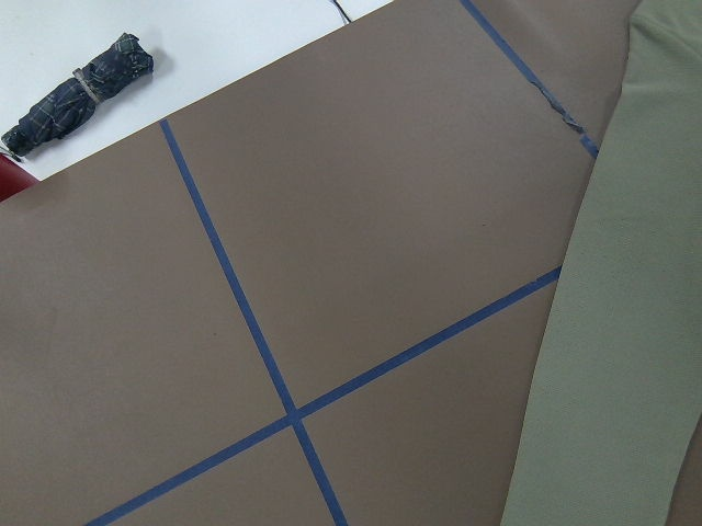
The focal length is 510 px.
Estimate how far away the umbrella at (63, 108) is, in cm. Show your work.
Physical size ≈ 24.3 cm
Edge pixels: (9, 149), (142, 49)
Size in the image = √((142 - 9)² + (149 - 49)²) = 166 px
Distance from the camera = focal length · physical size / size in the image = 510 · 24.3 / 166 = 74.7 cm
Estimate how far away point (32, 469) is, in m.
0.50
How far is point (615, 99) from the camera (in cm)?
55.6
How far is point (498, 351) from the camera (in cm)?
48.1
